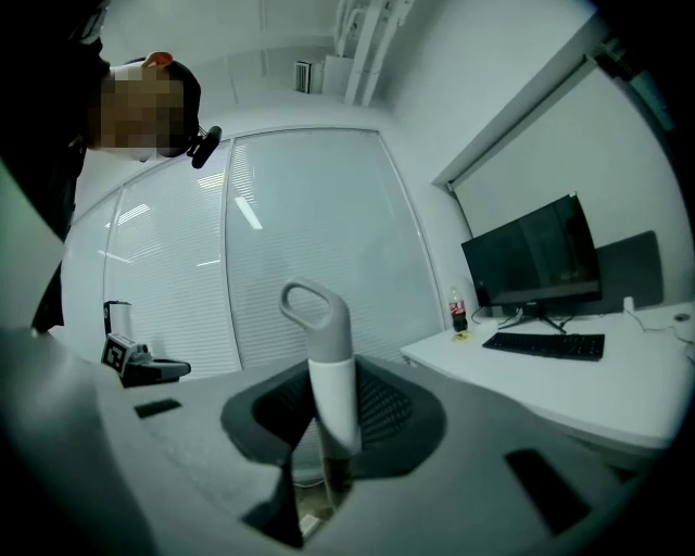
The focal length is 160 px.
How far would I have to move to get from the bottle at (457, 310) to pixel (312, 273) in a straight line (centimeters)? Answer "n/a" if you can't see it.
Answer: approx 77.6 centimetres
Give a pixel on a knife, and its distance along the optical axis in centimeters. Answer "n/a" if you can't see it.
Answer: n/a
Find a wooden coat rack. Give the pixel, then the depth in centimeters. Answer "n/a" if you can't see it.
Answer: n/a
